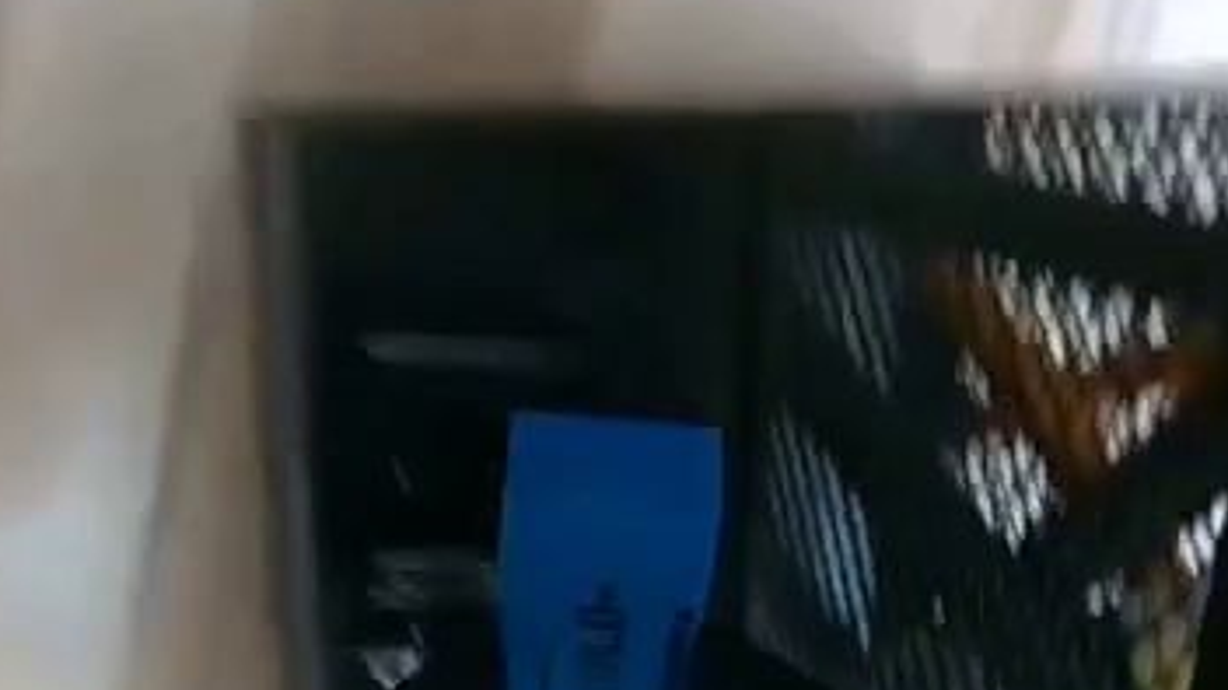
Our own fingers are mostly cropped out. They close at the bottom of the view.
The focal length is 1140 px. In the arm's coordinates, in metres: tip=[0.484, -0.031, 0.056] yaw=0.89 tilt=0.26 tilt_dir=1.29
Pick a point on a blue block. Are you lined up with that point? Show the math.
Blue block: at (610, 674)
Going straight down, the gripper lands at: (606, 666)
Offset right in the image: about -0.002 m
Offset up in the image: about 0.001 m
Image right, in the arm's axes = (cos(yaw), sin(yaw)) = (cos(0.89), sin(0.89)) = (0.629, 0.777)
Image up, in the arm's axes = (-sin(yaw), cos(yaw)) = (-0.777, 0.629)
Move = offset right * image right + offset up * image up = -0.002 * (0.629, 0.777) + 0.001 * (-0.777, 0.629) = (-0.002, -0.001) m
Goal = tip + move = (0.484, -0.031) + (-0.002, -0.001) = (0.482, -0.032) m
Distance to move = sqrt((-0.002)^2 + (-0.001)^2) = 0.002 m
Lined up (within 0.02 m)? 0.002 < 0.02, so yes
